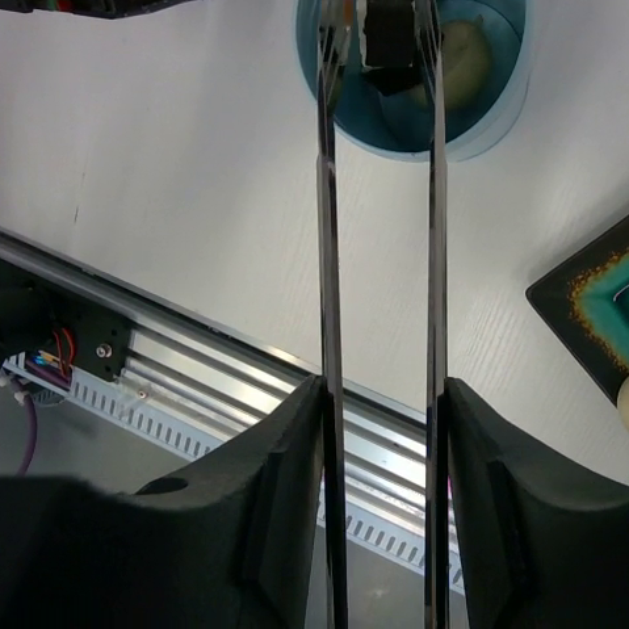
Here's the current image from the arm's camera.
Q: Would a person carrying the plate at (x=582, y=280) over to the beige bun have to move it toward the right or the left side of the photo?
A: Left.
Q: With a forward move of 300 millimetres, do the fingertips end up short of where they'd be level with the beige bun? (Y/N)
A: N.
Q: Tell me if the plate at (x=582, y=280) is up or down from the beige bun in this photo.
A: Down.
